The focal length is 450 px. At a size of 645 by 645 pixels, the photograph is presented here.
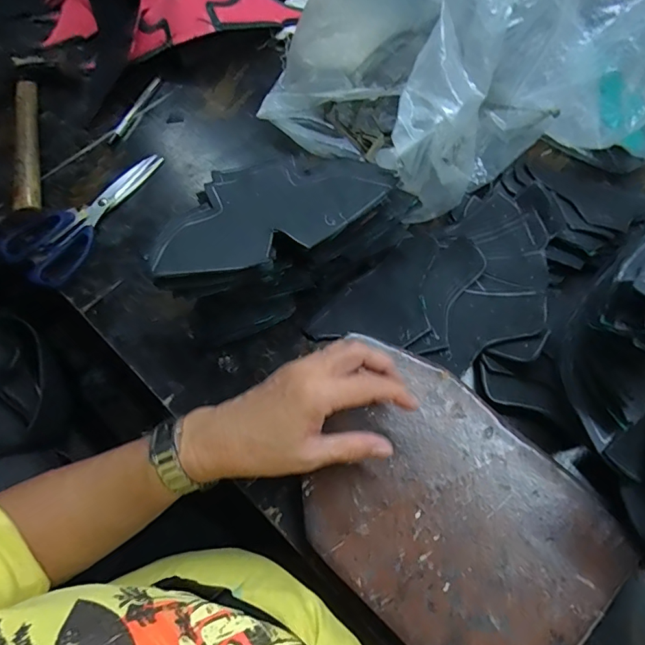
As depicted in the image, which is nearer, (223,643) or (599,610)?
(223,643)

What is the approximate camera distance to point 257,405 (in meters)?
0.311

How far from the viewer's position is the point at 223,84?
0.558 m

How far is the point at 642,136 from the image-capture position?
42.3 centimetres

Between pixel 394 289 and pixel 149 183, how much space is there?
31.1 cm

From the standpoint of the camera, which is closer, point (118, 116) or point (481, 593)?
point (481, 593)

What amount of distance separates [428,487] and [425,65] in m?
0.329

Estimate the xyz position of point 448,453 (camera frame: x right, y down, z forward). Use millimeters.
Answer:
(101, 105, 356)

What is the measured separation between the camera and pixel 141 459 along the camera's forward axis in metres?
0.321

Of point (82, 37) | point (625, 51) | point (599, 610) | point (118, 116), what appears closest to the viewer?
point (599, 610)

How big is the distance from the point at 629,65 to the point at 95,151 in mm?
552

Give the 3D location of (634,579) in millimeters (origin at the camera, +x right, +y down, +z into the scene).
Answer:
(233, 192, 331)

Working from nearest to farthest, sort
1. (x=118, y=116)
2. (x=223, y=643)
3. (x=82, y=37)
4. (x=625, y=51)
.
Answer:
(x=223, y=643)
(x=625, y=51)
(x=118, y=116)
(x=82, y=37)

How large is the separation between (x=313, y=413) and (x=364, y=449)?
0.051 metres

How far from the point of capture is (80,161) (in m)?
0.539

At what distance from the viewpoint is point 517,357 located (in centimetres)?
37.7

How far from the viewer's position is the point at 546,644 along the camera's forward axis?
0.990 feet

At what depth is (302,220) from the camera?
346 millimetres

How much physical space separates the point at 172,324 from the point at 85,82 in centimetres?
37.5

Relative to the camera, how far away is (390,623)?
1.025ft

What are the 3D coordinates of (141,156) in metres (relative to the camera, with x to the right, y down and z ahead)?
(-0.213, -0.196, 0.528)

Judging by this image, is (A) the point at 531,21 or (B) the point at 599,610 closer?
(B) the point at 599,610

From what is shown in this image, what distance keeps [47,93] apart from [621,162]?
68.3 cm
